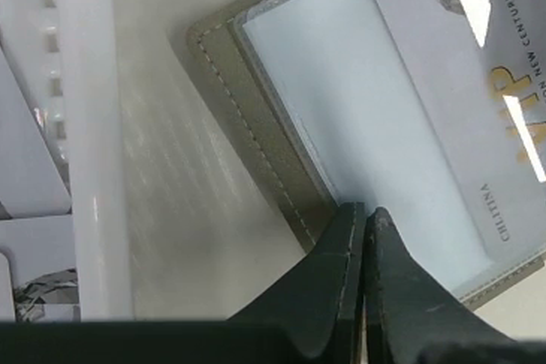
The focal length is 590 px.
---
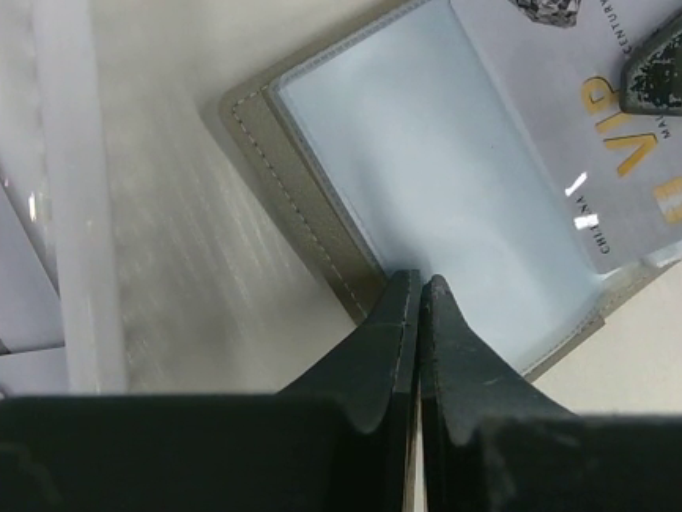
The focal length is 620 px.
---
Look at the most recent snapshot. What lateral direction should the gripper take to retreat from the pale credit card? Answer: Left
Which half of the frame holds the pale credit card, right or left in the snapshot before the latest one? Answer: Right
